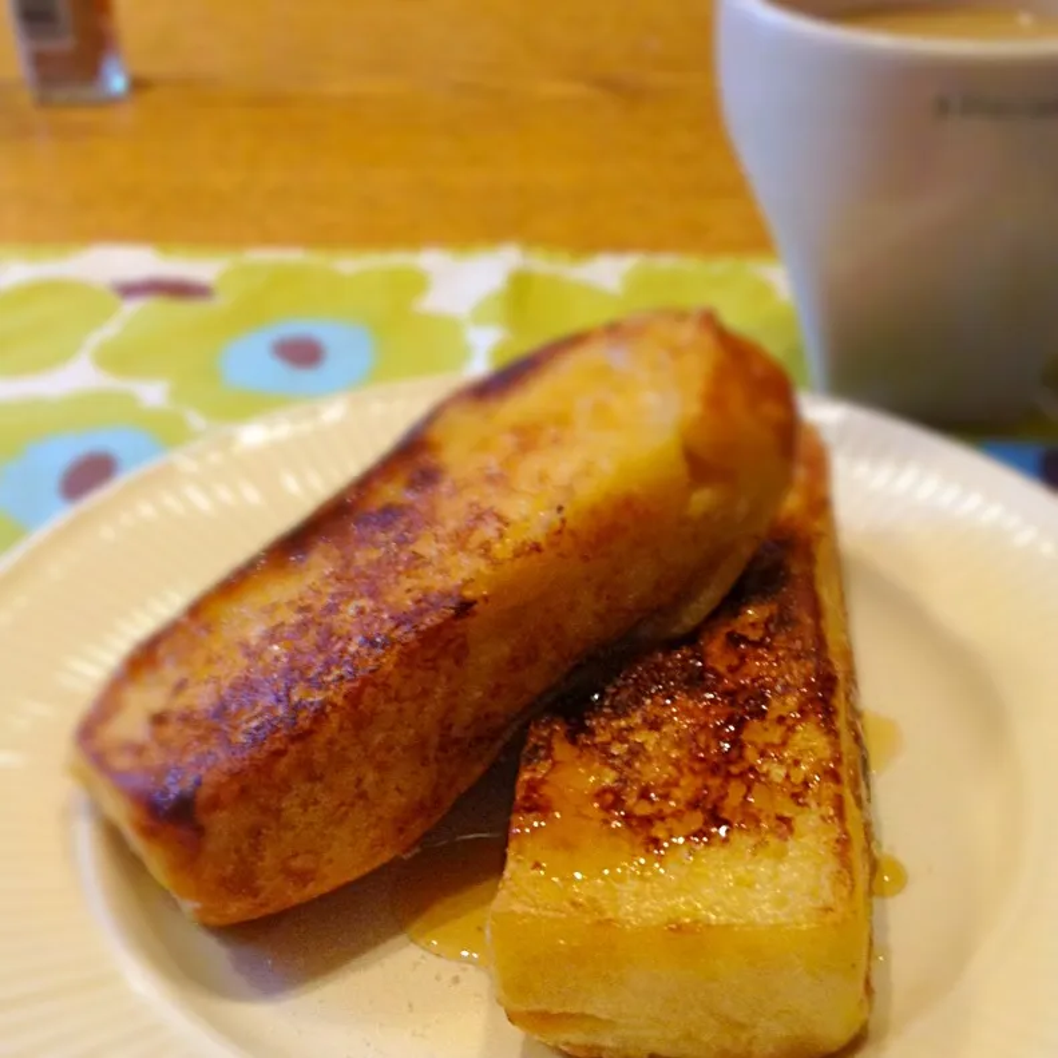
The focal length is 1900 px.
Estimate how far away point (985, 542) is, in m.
0.313
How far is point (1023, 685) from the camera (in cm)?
28.8
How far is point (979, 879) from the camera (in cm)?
26.6
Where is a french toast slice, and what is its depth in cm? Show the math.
Position in the image: (438, 611)
Edges: (133, 847), (769, 360)
Span in pixels = sqrt((769 - 133)^2 + (847 - 360)^2) = 801 px
Physical span: about 11.5 cm
Distance from the camera = focal length * physical span / span in pixels = 1900 * 11.5 / 801 = 27.3 cm
